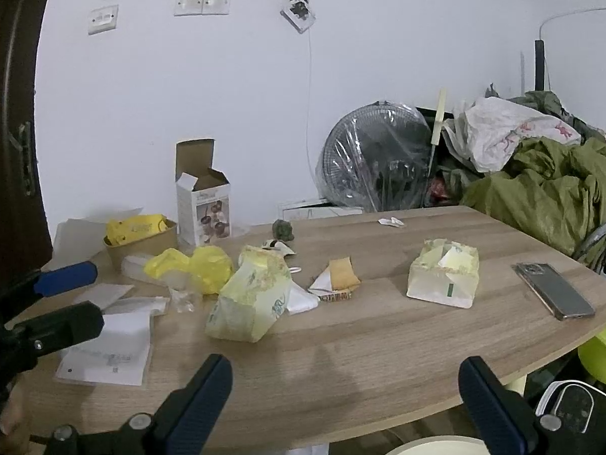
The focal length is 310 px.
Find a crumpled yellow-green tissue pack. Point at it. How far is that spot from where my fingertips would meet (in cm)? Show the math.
Where the fingertips would meet: at (346, 354), depth ~ 12.9 cm
Crumpled yellow-green tissue pack: at (251, 299), depth ~ 33.5 cm
Ahead = object depth - fingertip depth = 33.5 - 12.9 = 20.6 cm
Right of the fingertips ~ -10.4 cm
Down from the fingertips ~ -0.3 cm
Distance = sqrt(ahead**2 + right**2 + down**2) = sqrt(20.6**2 + (-10.4)**2 + (-0.3)**2) = 23.1 cm
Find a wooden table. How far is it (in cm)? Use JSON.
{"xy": [388, 337], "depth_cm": 34.7}
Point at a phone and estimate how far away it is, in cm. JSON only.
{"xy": [552, 289], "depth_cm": 39.9}
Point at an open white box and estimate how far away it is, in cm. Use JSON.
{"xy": [203, 209], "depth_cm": 57.1}
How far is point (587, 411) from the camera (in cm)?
55.7
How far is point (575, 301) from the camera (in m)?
0.367
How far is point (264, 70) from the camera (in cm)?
76.9
